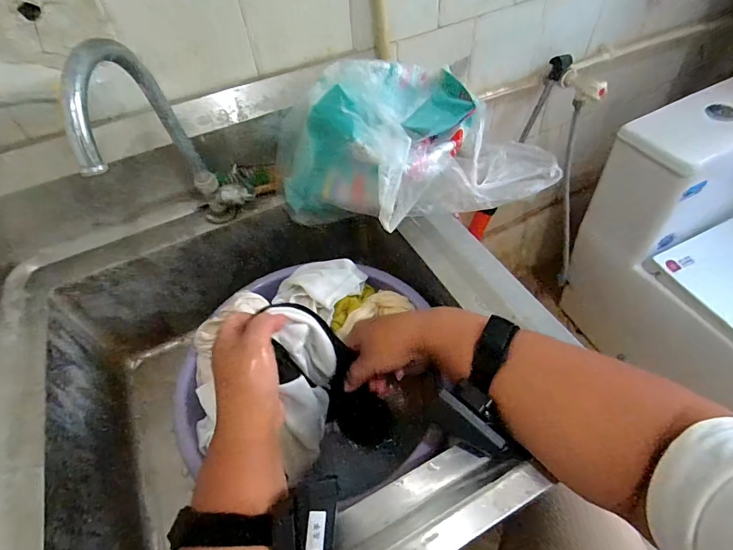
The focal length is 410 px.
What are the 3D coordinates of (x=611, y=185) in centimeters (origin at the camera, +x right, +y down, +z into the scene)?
(53.6, -19.6, 89.9)

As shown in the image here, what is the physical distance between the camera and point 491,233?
3.801 feet

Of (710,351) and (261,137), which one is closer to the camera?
(261,137)

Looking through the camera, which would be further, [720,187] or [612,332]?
[612,332]

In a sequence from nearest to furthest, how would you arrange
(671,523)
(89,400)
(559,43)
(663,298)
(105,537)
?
(671,523)
(105,537)
(89,400)
(559,43)
(663,298)

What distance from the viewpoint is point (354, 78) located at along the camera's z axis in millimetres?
448

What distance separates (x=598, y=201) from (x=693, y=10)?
426 mm

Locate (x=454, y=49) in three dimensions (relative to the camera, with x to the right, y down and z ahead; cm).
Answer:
(15.4, -39.8, 72.4)

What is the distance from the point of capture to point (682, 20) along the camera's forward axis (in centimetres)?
88.8

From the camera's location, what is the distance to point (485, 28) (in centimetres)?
70.5

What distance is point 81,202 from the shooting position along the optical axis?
0.56 meters

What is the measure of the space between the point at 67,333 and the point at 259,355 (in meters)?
0.36

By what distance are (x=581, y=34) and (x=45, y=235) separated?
3.235 feet

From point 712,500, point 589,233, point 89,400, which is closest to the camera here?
point 712,500

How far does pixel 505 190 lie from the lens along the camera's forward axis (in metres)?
0.55

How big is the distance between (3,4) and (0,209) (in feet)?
0.77

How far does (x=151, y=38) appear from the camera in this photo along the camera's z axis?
0.51 meters

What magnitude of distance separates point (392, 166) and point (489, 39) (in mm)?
434

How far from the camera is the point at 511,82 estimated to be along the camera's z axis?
82.1 centimetres

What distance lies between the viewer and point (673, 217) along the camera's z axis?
86.0 cm

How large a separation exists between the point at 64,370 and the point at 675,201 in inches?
41.77

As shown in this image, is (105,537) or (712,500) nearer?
(712,500)

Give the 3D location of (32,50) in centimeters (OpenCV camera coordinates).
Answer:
(-37.6, -25.2, 46.2)
